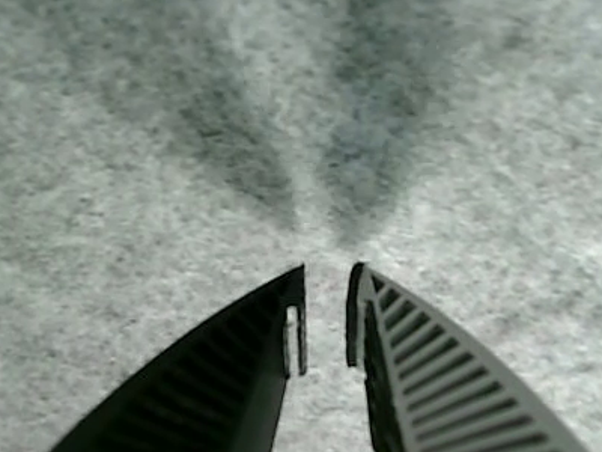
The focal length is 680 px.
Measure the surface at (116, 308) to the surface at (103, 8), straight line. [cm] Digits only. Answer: 6.3
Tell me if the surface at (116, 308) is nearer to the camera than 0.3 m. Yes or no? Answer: Yes
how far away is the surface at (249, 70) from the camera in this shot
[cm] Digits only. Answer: 10.9
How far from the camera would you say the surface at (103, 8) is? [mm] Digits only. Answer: 106
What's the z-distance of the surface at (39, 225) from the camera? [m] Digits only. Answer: 0.132
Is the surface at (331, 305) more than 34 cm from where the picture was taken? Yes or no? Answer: No
